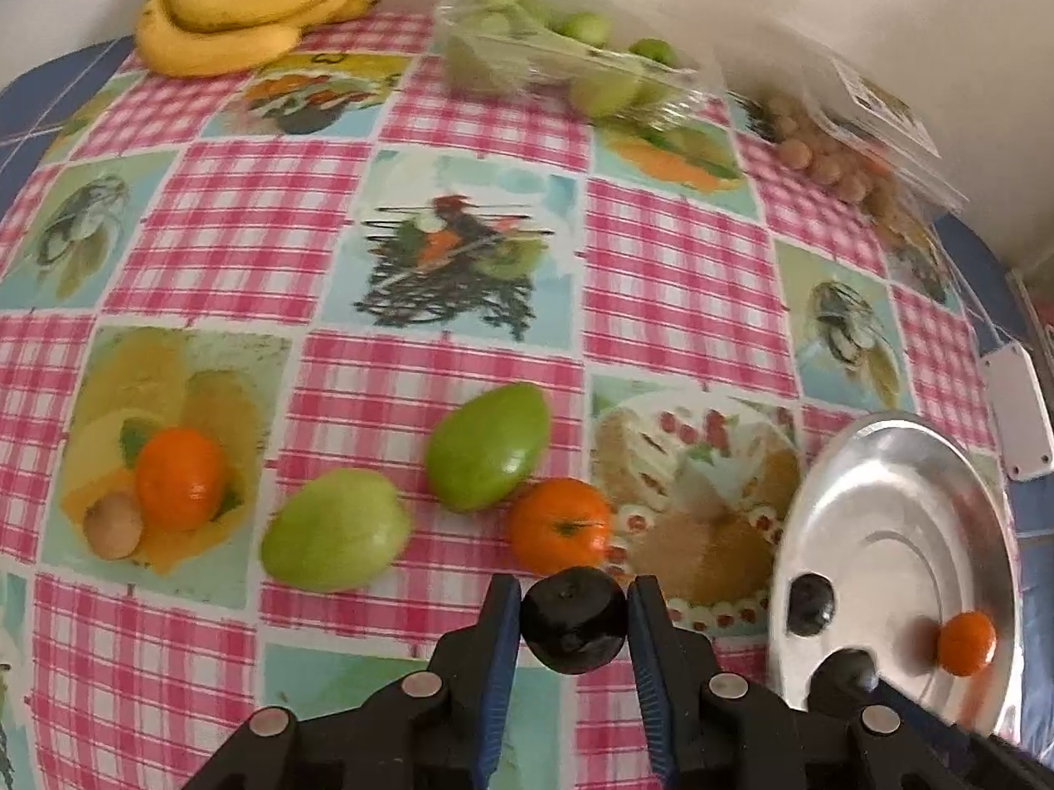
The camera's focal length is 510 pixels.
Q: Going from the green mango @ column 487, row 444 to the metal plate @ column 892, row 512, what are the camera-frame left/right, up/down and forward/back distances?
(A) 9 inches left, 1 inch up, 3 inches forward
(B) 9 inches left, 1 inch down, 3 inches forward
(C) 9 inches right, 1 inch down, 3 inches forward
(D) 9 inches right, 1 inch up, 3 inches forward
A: C
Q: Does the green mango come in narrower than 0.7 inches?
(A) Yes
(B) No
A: B
